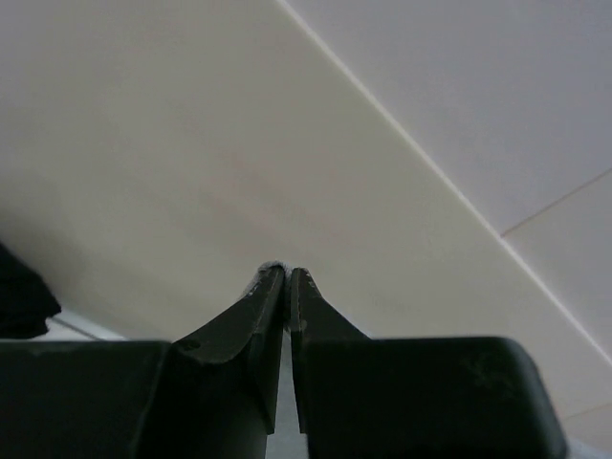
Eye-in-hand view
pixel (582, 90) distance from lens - 0.379 metres.
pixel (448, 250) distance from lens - 0.499 metres.
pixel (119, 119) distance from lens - 0.397 metres.
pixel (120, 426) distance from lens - 0.029 metres.
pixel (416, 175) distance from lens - 0.436 metres.
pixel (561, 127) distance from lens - 0.402 metres.
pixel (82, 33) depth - 0.348 metres.
